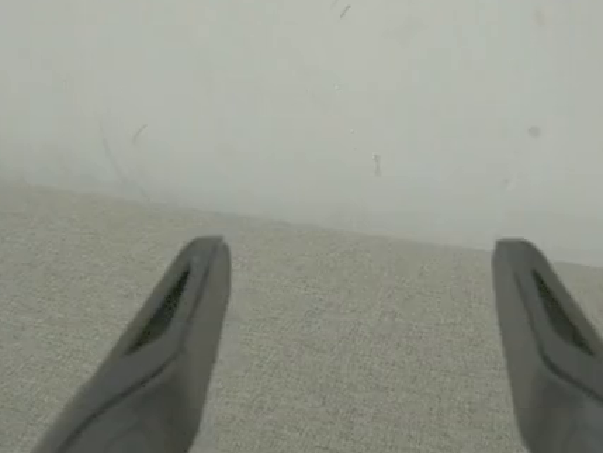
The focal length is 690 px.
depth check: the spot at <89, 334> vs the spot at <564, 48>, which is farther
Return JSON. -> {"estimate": "spot at <564, 48>"}
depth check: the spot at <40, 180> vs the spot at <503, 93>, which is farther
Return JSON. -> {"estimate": "spot at <40, 180>"}
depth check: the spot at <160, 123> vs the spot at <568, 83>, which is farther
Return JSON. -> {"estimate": "spot at <160, 123>"}
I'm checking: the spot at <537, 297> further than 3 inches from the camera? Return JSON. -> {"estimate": true}
